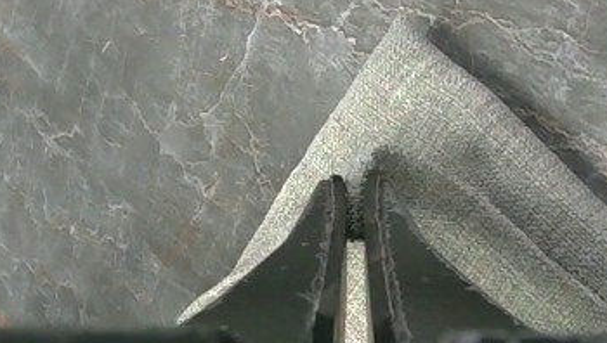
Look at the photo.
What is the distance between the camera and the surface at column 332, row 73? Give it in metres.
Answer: 0.205
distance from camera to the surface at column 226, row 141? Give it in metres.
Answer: 0.236
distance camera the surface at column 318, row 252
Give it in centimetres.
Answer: 10.4
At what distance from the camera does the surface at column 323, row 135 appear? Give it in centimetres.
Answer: 19.1
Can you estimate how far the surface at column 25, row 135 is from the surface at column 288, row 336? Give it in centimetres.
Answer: 28.2
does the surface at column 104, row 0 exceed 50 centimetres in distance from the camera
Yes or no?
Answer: no
